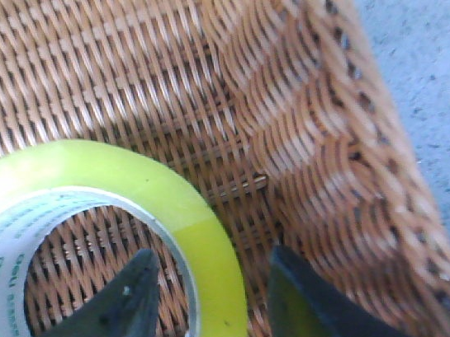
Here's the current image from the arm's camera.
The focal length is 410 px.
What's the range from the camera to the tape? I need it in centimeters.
About 12.5 centimetres.
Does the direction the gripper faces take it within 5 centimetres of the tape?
No.
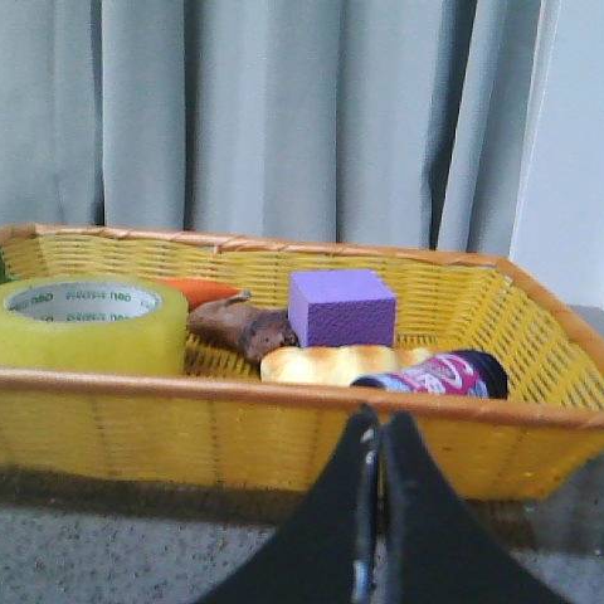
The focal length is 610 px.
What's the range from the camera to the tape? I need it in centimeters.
About 32.8 centimetres.
